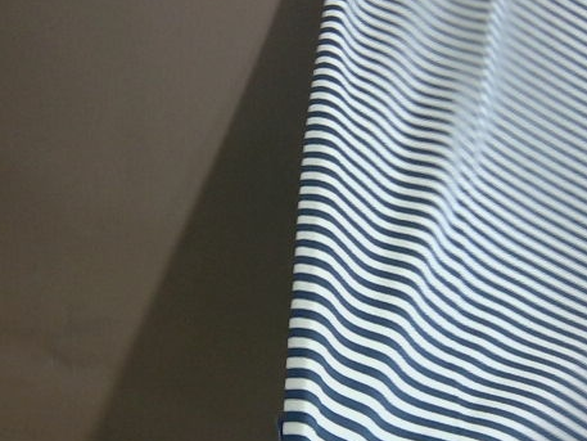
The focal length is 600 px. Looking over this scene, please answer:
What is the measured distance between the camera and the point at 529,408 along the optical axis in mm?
265

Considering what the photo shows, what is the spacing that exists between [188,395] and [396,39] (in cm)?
19.2

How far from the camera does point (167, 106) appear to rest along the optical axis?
0.278 metres

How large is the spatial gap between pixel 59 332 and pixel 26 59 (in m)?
0.124

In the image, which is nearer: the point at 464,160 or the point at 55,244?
the point at 55,244

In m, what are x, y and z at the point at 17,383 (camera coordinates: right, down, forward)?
(-0.122, 0.072, 0.252)

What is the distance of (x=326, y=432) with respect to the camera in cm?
21.3

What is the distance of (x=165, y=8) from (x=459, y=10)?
0.142 meters

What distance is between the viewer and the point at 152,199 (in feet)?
0.893

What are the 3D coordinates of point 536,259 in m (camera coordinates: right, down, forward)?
(0.115, 0.019, 0.294)

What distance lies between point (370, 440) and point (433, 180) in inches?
4.68

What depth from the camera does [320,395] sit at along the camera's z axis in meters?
0.214

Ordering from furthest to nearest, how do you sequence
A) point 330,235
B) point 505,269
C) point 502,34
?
point 502,34, point 505,269, point 330,235

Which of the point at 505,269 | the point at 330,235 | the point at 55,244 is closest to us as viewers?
the point at 330,235

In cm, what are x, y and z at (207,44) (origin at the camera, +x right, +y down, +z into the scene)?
(-4.1, -8.3, 28.4)

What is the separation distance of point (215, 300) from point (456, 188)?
0.402 ft

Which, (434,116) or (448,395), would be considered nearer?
(448,395)

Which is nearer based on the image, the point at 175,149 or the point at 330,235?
the point at 330,235

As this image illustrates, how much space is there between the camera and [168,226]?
10.73 inches

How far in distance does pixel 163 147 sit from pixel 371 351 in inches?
5.16

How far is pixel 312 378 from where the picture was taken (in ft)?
0.697

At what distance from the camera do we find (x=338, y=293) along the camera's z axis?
23.4cm

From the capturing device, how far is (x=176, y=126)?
10.94 inches
